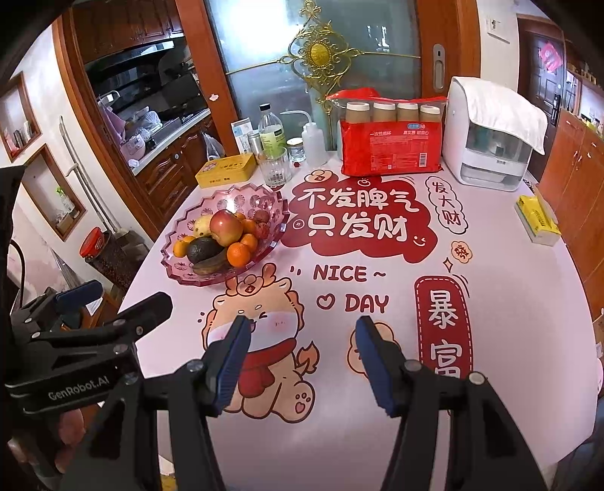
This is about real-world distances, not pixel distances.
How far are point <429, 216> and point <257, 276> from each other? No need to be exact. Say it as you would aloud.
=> three hundred eighty-seven millimetres
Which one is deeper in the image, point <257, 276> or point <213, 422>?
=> point <257, 276>
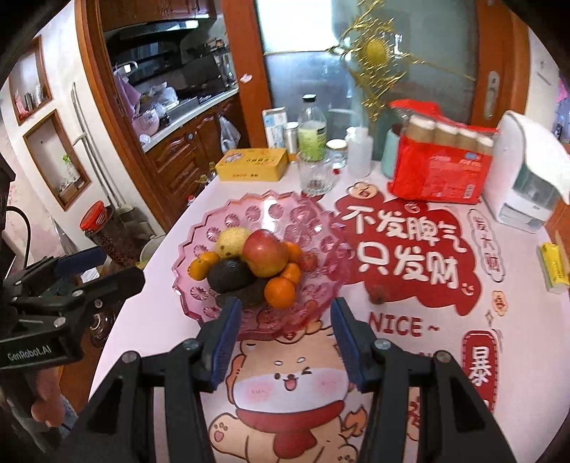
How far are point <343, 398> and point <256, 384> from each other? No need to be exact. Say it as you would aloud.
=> one hundred twenty-two millimetres
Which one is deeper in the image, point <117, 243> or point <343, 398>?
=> point <117, 243>
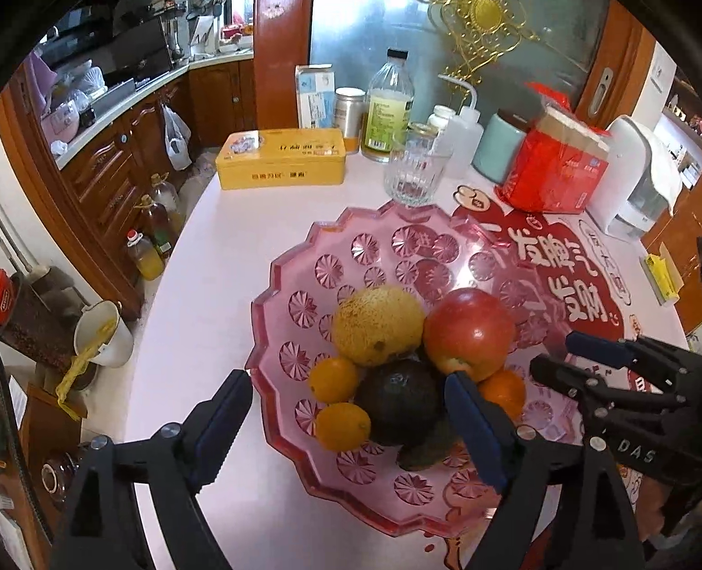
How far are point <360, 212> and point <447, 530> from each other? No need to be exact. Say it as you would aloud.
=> two hundred fifty-seven millimetres
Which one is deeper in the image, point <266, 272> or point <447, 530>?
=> point <266, 272>
